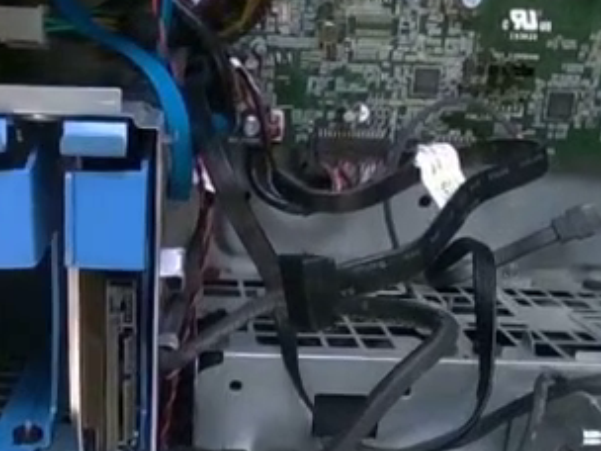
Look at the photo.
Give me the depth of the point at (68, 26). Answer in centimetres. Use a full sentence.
The distance from the camera to the point at (68, 26) is 24 centimetres.

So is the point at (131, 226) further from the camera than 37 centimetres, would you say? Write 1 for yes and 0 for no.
0

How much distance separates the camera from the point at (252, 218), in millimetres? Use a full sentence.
The range from the camera to the point at (252, 218) is 233 millimetres.

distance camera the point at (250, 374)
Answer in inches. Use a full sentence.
Looking through the camera, the point at (250, 374) is about 11 inches away.

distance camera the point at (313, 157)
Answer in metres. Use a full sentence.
The point at (313, 157) sits 0.34 metres from the camera.

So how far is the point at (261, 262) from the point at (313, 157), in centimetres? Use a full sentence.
The distance separating the point at (261, 262) and the point at (313, 157) is roughly 10 centimetres.

